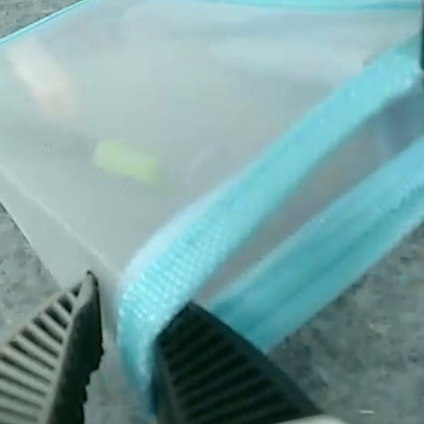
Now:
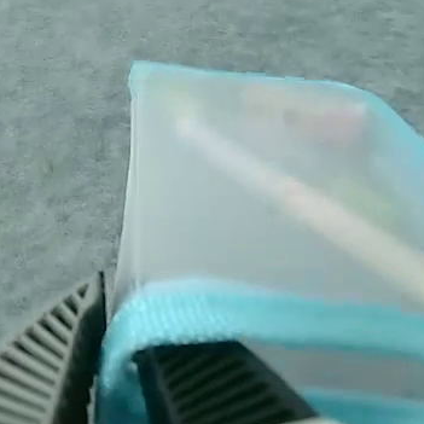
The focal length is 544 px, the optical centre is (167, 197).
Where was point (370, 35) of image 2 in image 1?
out of view
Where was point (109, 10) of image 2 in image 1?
out of view
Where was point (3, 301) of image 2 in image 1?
out of view
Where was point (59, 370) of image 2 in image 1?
on the gripper
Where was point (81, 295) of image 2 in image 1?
on the gripper
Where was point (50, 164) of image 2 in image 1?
out of view
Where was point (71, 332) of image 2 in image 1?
on the gripper
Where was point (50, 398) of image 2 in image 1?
on the gripper
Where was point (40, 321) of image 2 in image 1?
on the gripper
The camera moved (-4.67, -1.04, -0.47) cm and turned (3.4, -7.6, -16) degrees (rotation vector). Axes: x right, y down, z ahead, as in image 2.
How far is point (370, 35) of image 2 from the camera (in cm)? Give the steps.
In image 1: out of view, so can't triangulate
Depth by eye: about 33.1 cm
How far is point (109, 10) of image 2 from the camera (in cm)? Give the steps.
In image 1: out of view, so can't triangulate
Depth by eye: about 36.9 cm
